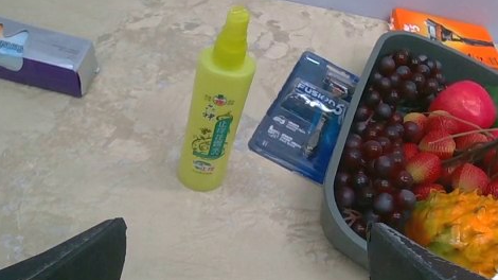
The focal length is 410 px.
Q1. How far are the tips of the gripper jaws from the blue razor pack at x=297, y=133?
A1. approx. 359 mm

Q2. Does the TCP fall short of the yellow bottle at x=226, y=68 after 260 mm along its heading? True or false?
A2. false

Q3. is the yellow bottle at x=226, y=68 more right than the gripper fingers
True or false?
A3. false

